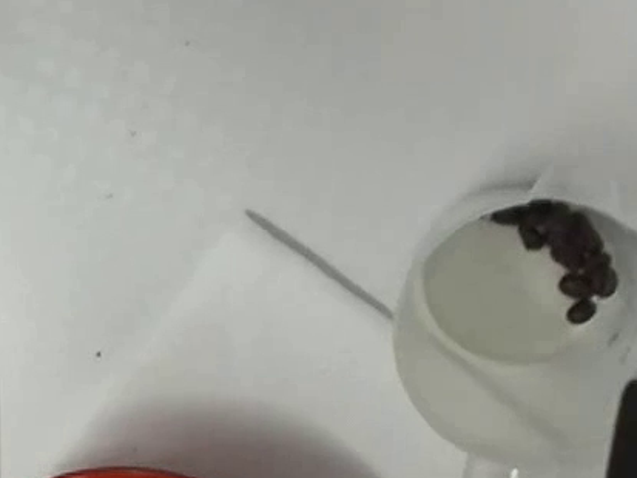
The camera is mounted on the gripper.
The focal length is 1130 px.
- From the camera, how far is the spot at pixel x=30, y=34? Round it. Tell me briefly.
- Somewhere near 43 cm.
- What is the distance between the camera and the spot at pixel x=335, y=475? Round it. Answer in a sentence.
- I'd estimate 46 cm.
- Please determine how far apart the spot at pixel x=30, y=34 and the spot at pixel x=335, y=475 are. Round it. Tell me briefly.
- Best guess: 21 cm.
- i need the depth for the spot at pixel x=582, y=96
Round it. Answer in a sentence.
- The spot at pixel x=582, y=96 sits about 43 cm away.
